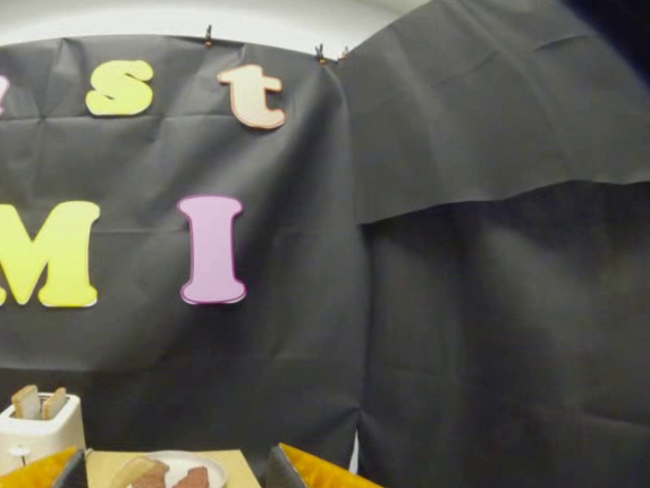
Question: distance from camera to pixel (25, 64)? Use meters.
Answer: 0.709 meters.

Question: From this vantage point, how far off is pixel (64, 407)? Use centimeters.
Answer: Depth: 43.4 centimeters.

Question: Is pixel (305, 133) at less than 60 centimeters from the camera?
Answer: no

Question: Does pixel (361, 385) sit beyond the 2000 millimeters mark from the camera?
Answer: no

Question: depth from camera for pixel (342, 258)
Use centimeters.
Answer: Estimated at 98.9 centimeters.

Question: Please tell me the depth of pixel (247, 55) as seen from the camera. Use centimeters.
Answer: 104.8 centimeters from the camera.

